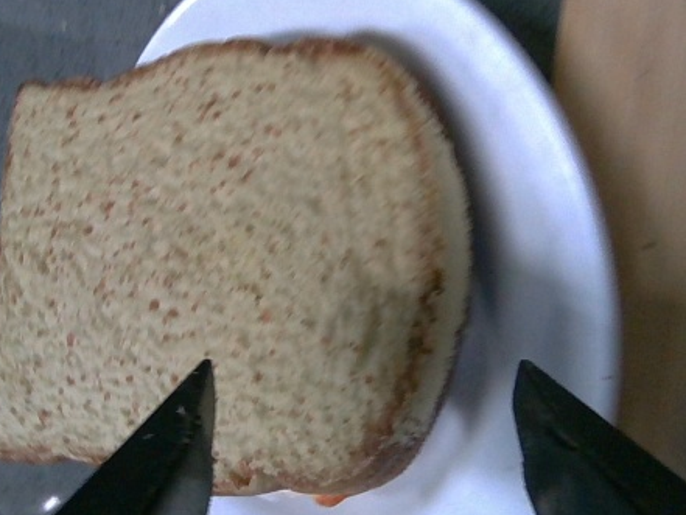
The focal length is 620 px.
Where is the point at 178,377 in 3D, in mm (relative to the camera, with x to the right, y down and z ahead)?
(-39, 28, 145)

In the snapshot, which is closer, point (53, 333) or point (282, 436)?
point (282, 436)

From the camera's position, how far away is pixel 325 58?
0.412 ft

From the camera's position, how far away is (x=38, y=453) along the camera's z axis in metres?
0.18

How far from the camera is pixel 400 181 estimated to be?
0.12m

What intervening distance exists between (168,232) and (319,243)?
0.149 feet

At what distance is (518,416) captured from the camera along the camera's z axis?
0.10m

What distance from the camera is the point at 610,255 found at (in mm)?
120

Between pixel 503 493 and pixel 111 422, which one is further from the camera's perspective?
pixel 111 422

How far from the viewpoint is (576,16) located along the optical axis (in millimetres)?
124

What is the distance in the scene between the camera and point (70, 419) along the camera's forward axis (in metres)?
0.17

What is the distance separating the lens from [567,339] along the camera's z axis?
115mm

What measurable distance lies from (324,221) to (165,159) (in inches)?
2.04

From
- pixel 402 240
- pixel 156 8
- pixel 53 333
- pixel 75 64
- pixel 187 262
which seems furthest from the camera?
pixel 75 64

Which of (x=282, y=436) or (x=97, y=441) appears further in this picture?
(x=97, y=441)

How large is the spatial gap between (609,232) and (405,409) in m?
0.05

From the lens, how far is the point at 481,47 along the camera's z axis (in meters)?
0.12

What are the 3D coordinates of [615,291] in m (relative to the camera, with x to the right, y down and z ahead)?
(0.046, 0.006, 0.109)

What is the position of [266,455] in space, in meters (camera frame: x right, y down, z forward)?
(-0.016, 0.041, 0.128)

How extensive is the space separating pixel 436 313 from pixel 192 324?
0.195ft

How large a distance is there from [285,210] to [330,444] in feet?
0.16

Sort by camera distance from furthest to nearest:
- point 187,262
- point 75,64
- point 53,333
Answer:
point 75,64, point 53,333, point 187,262

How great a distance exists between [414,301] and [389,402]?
1.9cm
